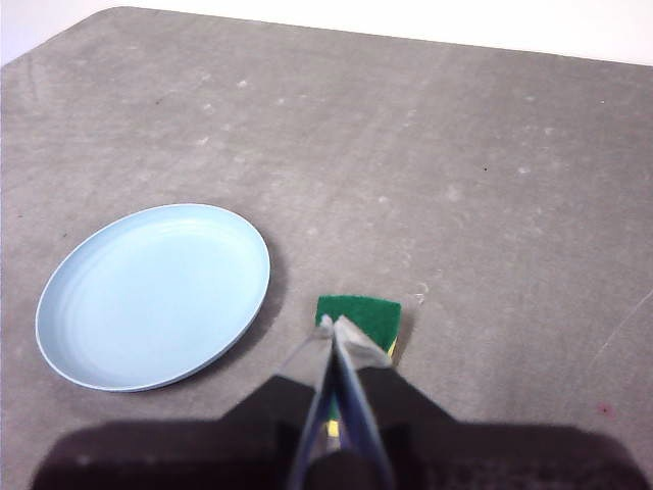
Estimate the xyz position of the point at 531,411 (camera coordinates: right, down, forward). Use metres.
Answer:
(0.142, 0.122, 0.334)

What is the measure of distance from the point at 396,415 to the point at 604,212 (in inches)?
18.22

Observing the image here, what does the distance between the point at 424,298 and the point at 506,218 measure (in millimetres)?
132

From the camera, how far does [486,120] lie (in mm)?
580

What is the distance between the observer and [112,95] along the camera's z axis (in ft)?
2.238

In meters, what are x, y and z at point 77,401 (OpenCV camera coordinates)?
(-0.201, 0.124, 0.361)

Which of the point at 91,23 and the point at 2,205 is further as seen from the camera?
the point at 91,23

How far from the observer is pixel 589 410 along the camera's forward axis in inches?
13.07

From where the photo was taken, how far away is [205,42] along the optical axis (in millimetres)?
788

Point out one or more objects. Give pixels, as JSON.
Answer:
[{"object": "sponge", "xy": [357, 319]}]

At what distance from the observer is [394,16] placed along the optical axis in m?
0.736

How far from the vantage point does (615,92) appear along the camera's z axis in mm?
604

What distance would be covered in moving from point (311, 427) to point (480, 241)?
38.9cm

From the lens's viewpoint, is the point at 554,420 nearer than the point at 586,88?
Yes

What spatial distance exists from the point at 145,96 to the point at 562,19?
0.606 metres

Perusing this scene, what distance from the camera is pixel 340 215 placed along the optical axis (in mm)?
484

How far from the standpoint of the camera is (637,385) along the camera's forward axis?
34.2 cm

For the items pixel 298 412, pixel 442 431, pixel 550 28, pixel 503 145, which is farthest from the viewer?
pixel 550 28
